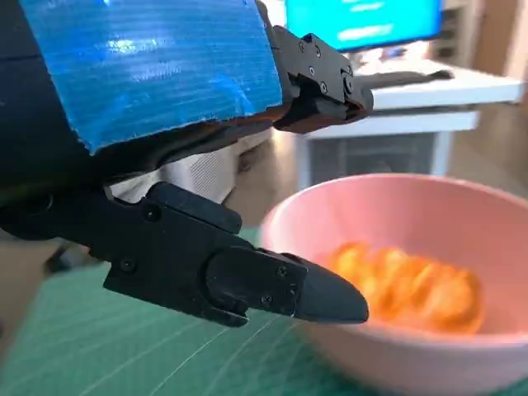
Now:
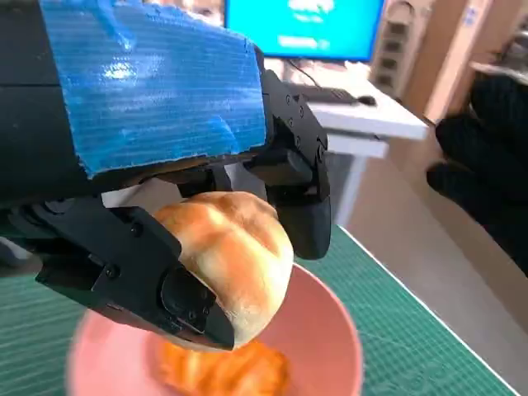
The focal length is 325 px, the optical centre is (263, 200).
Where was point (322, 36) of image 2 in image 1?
[383, 22]
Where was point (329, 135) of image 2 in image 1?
[408, 116]
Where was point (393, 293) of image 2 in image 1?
out of view
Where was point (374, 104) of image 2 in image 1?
[450, 76]
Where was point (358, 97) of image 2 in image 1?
[430, 74]
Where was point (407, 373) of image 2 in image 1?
out of view
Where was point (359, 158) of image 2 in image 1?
[443, 135]
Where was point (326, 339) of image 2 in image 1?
[511, 241]
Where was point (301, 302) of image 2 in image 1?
[465, 215]
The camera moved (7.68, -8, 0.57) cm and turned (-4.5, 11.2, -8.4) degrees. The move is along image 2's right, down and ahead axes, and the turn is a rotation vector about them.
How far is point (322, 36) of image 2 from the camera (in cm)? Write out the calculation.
In image 1: (383, 22)
Lens distortion: small
Without the rotation = (383, 22) rotated by (4.5, -11.2, 8.4) degrees = (344, 14)
Parallax in x = 344 - 322 = 22 px
Pixels from centre = 344 - 263 = 81 px
Depth = (focal length · move right - pixels from centre · move ahead) / parallax = (325 · 7.68 - 81 · 0.57) / 22 = (2496 - 46.17) / 22 = 2449.83 / 22 = 111.4 cm
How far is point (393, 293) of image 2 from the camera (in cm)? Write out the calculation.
In image 1: out of view, so can't triangulate
Estimated depth ≈ 42.1 cm
